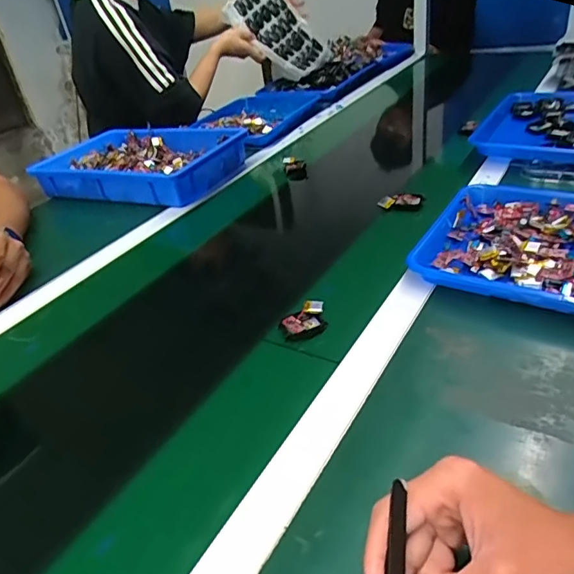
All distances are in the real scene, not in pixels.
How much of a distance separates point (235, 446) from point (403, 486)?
0.196 metres

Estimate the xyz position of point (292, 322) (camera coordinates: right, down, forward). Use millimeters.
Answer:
(6, 38, 545)

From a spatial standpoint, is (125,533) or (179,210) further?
(179,210)

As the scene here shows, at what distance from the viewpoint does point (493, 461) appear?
15.19 inches

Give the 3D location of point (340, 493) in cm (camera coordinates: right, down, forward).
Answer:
(3.9, 15.2, 37.2)

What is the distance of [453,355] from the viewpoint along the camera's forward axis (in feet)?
1.597

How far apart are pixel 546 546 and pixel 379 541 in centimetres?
8.2

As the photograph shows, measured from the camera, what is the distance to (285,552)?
1.127 ft

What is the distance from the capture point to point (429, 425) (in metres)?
0.413

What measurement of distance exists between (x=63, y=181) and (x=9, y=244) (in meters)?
0.303

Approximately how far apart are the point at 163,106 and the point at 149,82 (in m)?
0.059

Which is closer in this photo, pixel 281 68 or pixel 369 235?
pixel 369 235

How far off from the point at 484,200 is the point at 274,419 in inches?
17.42

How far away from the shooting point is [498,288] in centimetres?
52.8

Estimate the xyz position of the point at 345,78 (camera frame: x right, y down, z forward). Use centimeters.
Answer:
(16.2, -57.1, 139.8)

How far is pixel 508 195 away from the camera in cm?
69.8

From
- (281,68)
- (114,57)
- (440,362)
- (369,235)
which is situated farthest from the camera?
(281,68)

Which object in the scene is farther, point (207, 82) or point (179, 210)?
point (207, 82)

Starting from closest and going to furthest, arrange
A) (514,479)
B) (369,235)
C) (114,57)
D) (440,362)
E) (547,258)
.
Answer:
(514,479) < (440,362) < (547,258) < (369,235) < (114,57)

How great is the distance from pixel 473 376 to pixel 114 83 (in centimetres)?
106.7

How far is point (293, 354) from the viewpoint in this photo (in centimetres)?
52.1

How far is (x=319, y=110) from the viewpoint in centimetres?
127.2

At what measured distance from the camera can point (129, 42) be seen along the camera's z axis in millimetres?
1126
